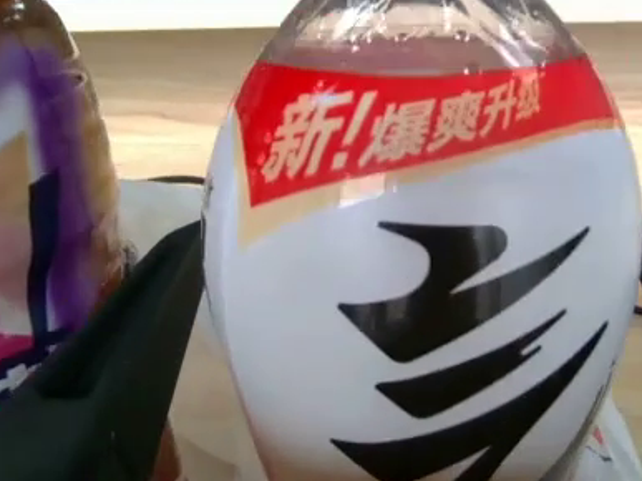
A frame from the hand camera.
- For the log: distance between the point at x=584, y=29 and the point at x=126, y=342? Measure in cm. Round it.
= 39
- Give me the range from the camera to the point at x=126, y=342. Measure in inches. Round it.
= 4
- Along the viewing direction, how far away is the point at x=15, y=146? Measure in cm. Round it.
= 9
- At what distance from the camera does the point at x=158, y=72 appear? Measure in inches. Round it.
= 17
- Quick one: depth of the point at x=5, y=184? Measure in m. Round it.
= 0.09
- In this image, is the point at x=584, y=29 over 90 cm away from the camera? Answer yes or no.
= No.
